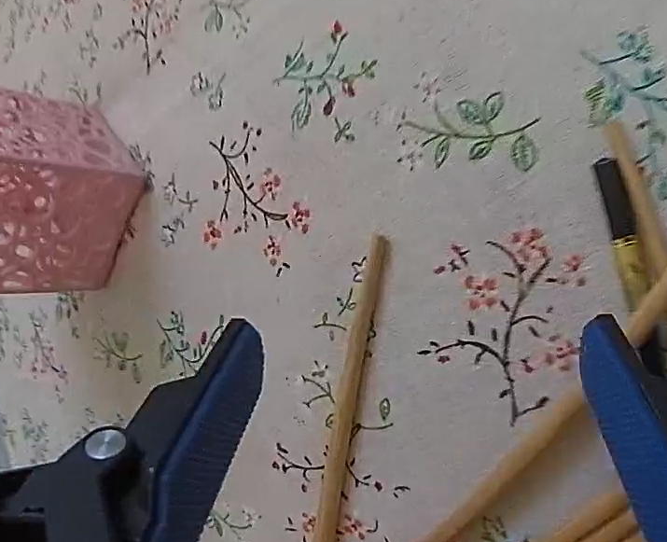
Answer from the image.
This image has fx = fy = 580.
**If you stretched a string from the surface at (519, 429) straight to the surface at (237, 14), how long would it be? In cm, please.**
19 cm

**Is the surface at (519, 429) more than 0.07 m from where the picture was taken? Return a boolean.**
true

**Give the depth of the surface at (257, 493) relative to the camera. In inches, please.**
9 in

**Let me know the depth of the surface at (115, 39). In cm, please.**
27 cm

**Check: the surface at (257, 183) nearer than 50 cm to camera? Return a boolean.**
true

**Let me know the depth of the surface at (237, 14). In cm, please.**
22 cm

